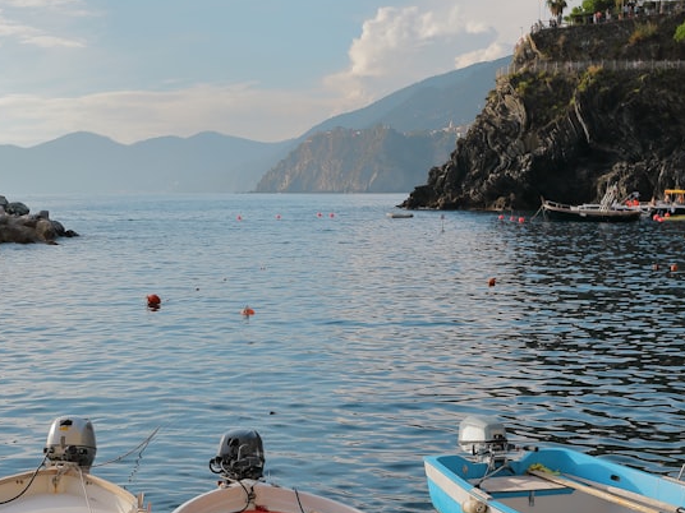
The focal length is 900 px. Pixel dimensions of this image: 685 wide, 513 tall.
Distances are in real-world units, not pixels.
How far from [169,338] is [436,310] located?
10524 millimetres

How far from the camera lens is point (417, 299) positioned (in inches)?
1442

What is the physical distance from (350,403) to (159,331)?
1171cm

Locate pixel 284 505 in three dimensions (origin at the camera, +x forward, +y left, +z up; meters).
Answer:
(10.39, 0.68, -2.93)

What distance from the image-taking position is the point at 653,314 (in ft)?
105

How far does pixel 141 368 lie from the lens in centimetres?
2288

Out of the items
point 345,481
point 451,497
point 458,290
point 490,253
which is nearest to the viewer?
point 451,497

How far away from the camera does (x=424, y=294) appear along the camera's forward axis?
126ft

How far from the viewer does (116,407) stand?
18713mm

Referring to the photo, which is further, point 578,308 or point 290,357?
point 578,308

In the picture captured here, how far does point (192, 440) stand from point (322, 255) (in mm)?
44033

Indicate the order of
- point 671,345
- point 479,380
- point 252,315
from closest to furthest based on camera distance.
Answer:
point 479,380, point 671,345, point 252,315

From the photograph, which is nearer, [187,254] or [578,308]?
[578,308]

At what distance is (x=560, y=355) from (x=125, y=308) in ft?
55.7

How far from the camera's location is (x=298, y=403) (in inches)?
760

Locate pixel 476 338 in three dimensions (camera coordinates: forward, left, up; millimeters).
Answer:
(27442, -3944, -2489)

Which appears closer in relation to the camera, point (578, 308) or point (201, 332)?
point (201, 332)

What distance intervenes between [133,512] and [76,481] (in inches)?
55.7

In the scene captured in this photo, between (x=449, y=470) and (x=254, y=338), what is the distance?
51.1ft

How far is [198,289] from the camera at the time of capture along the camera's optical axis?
40709 mm

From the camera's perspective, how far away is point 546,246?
62058 mm

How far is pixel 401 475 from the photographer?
1466 cm

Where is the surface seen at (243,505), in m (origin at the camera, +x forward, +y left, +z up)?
(10.43, 1.16, -2.95)
